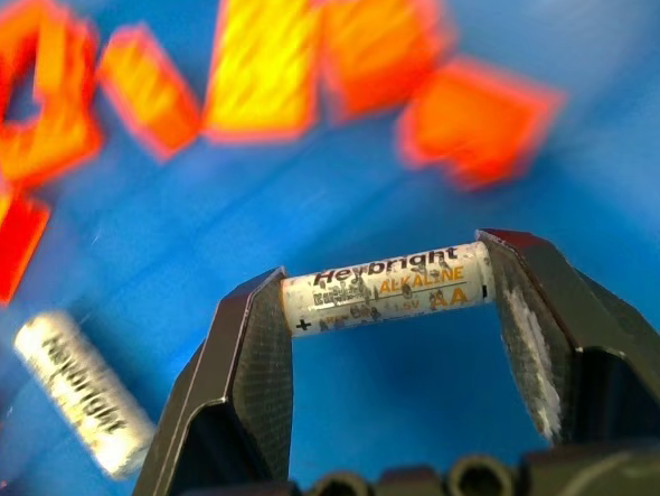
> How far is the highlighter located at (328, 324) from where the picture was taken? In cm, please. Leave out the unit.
Can't see any highlighter.
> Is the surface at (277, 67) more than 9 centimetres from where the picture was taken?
Yes.
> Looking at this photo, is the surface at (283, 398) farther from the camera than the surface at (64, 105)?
No.
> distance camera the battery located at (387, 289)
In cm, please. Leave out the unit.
9.6
